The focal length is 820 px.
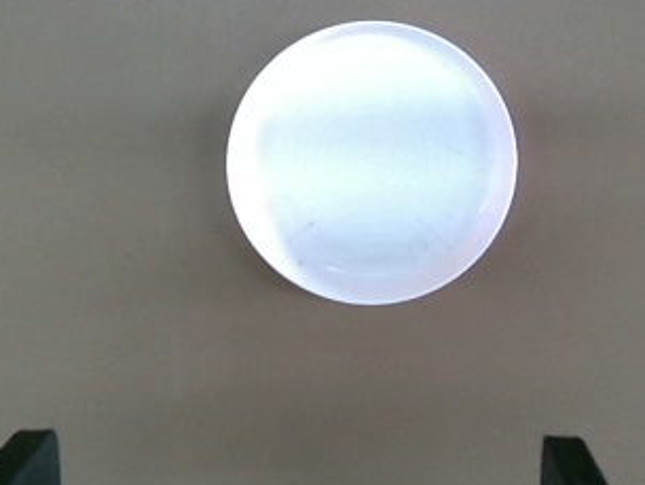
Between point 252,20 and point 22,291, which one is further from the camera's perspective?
point 22,291

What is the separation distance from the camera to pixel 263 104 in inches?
20.45

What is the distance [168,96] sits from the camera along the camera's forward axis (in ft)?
1.729

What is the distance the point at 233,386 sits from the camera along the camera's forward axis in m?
0.590

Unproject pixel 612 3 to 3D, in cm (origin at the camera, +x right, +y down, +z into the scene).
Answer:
(18.5, -15.2, 50.2)

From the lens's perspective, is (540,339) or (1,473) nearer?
(1,473)

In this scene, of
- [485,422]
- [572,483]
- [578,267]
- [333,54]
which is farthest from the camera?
[485,422]

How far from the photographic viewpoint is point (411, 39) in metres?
0.501

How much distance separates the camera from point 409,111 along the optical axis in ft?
1.715

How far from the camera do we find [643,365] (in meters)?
0.579

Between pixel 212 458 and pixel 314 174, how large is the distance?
0.729 feet

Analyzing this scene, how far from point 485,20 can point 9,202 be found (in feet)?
1.096

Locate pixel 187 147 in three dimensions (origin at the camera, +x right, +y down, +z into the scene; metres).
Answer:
(-0.088, -0.063, 0.537)

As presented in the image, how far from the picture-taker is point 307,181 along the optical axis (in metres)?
0.539

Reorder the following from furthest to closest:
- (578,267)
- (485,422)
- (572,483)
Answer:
(485,422) → (578,267) → (572,483)

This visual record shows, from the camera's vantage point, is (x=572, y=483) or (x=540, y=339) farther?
(x=540, y=339)

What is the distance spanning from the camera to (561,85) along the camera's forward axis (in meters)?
0.519

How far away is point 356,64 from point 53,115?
19.9 centimetres

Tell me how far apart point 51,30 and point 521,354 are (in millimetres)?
382

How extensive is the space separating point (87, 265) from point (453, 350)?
0.257 meters

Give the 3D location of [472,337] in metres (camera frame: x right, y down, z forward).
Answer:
(0.105, 0.065, 0.575)

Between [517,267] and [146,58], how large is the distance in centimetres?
28.2

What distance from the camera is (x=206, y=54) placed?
0.518m
